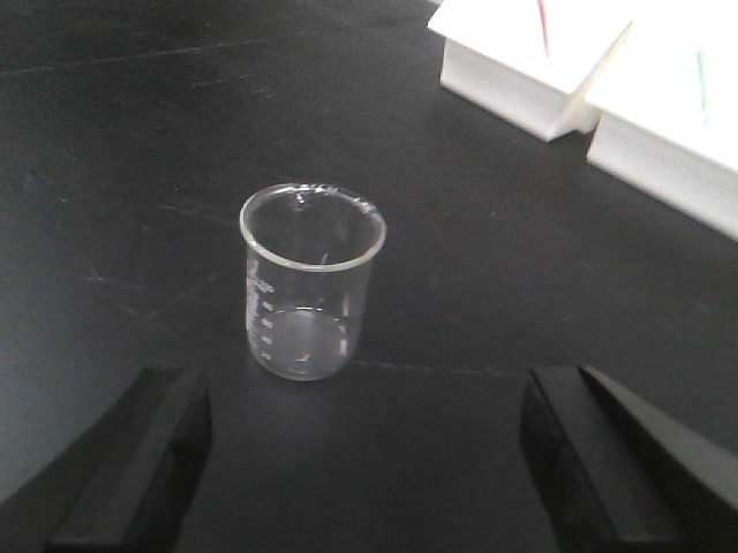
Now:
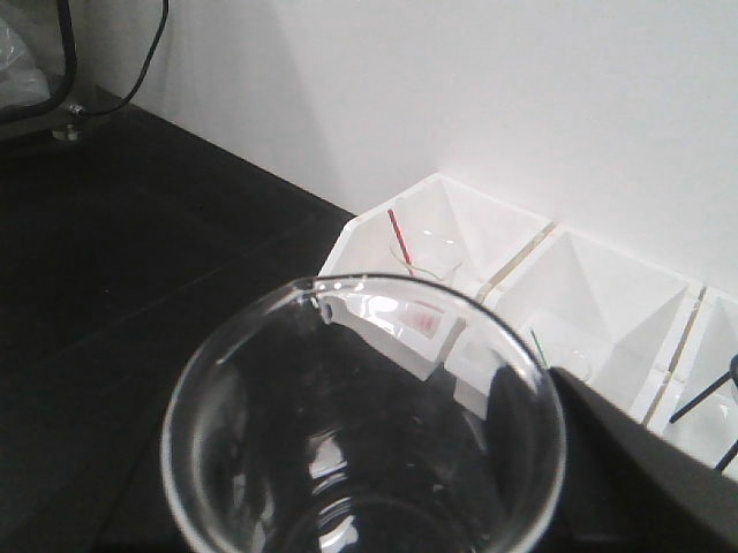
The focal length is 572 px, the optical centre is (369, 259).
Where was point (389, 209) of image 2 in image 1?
out of view
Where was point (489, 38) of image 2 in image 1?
out of view
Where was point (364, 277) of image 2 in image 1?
moved
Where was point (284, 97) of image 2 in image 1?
out of view
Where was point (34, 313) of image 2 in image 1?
[139, 27]
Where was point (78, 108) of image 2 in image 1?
out of view
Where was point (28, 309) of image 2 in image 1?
[134, 23]
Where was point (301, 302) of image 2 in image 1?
moved
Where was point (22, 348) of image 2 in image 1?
[124, 46]
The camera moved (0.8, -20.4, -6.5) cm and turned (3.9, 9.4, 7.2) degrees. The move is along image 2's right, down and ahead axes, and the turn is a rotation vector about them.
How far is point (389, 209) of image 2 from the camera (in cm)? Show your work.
In image 1: out of view, so can't triangulate
Depth by eye ≈ 63.3 cm
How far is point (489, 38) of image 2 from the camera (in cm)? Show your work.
In image 1: out of view, so can't triangulate
Depth by eye ≈ 62.8 cm
